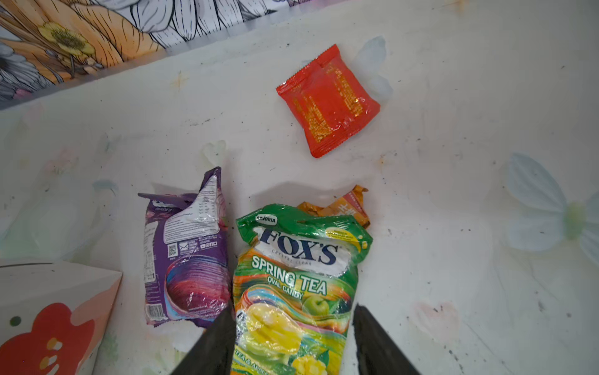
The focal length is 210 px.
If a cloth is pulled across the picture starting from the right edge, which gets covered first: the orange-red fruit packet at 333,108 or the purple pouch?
The orange-red fruit packet.
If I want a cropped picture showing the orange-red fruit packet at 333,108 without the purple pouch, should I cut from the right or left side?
Left.
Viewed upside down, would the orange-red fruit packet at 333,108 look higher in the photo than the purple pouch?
No.
